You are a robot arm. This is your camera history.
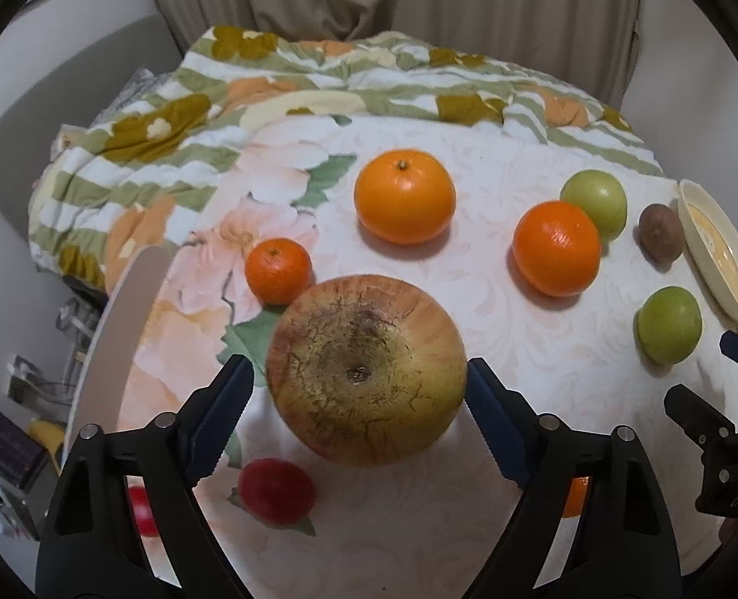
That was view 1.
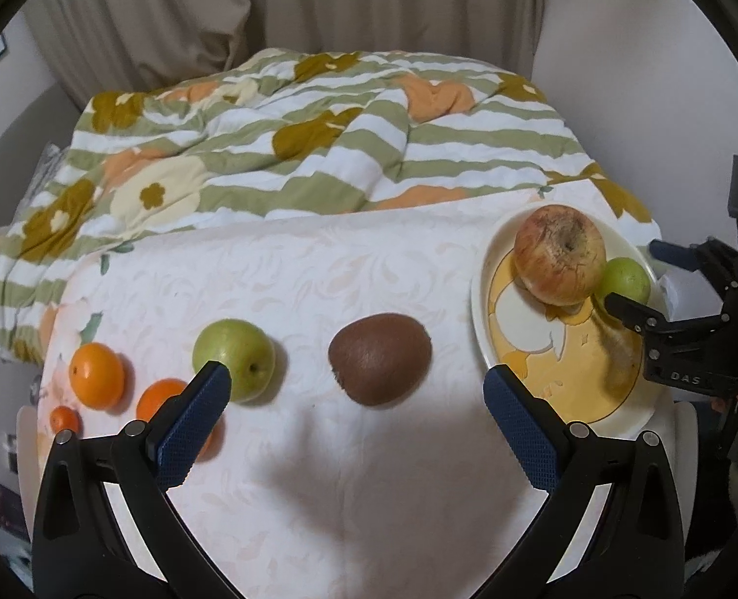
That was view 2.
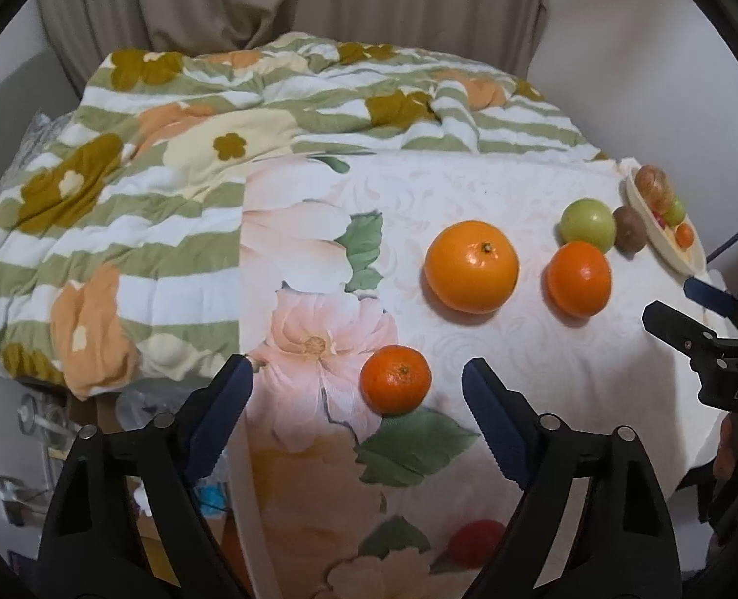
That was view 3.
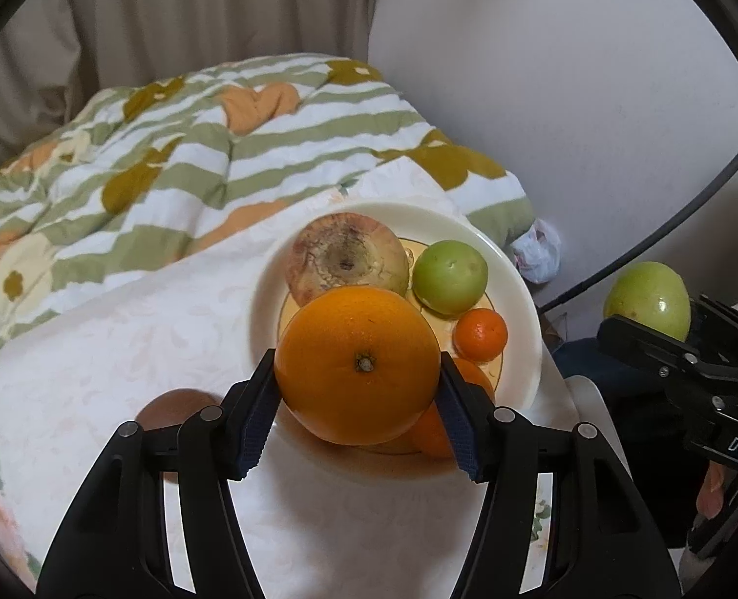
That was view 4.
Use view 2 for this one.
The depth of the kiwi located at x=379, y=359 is 165 millimeters.
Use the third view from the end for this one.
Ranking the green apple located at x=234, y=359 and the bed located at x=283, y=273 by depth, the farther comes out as the bed.
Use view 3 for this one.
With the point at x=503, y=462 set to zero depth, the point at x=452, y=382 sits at 97 millimeters.
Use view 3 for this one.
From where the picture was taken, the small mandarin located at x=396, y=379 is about 140 millimeters away.
